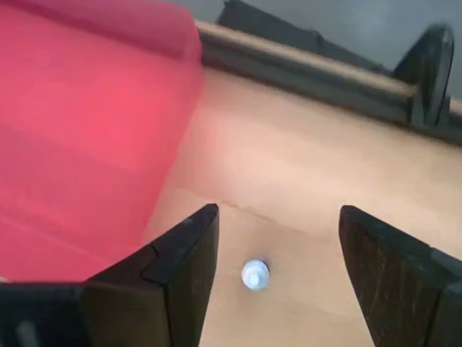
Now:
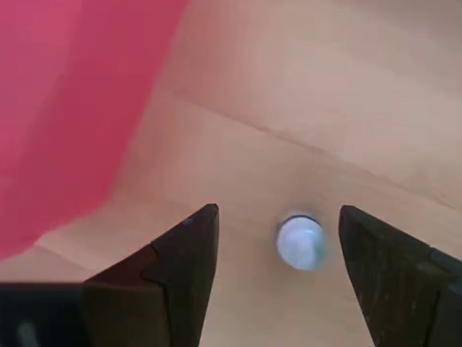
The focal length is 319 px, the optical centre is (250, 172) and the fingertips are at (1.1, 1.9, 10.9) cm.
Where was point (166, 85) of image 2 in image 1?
[172, 182]
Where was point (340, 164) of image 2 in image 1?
[283, 227]
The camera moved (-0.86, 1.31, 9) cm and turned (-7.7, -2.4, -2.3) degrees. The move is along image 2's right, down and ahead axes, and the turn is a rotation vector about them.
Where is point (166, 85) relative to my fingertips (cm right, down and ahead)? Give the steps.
In image 1: (172, 182)
Lens distortion: small
With the camera's turn undone = (172, 182) rotated by (7.7, 2.4, 2.3) degrees = (186, 136)
Parallax in y = 136 - 85 = 51 px
Pixels from centre = 136 - 172 = -36 px
Depth = (focal length · move down - pixels from centre · move ahead) / parallax = (319 · 1.31 - (-36) · 9) / 51 = (417.89 - (-324)) / 51 = 741.89 / 51 = 14.5 cm
Right of the camera = (x - centre x) · depth / focal length = (166 - 250) · 14.5 / 319 = -3.8 cm
Down from the camera = (y - centre y) · depth / focal length = (85 - 172) · 14.5 / 319 = -4.0 cm
From the fingertips = (right, down, depth) - fingertips = (-3.8, -4.0, 14.5) - (1.1, 1.9, 10.9) = (-4.9, -5.9, 3.6) cm
Between the fingers? no
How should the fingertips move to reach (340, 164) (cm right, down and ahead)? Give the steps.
In image 1: (283, 227)
Lens distortion: small
With the camera's turn undone = (283, 227) rotated by (7.7, 2.4, 2.3) degrees = (295, 185)
Parallax in x = 295 - 340 = -45 px
Pixels from centre = 295 - 250 = 45 px
Depth = (focal length · move right - pixels from centre · move ahead) / parallax = (319 · (-0.86) - 45 · 9) / (-45) = (-274.34 - 405) / (-45) = -679.34 / (-45) = 15.1 cm
Right of the camera = (x - centre x) · depth / focal length = (340 - 250) · 15.1 / 319 = 4.3 cm
Down from the camera = (y - centre y) · depth / focal length = (164 - 172) · 15.1 / 319 = -0.4 cm
From the fingertips = (right, down, depth) - fingertips = (4.3, -0.4, 15.1) - (1.1, 1.9, 10.9) = (3.2, -2.3, 4.2) cm
Between the fingers? no
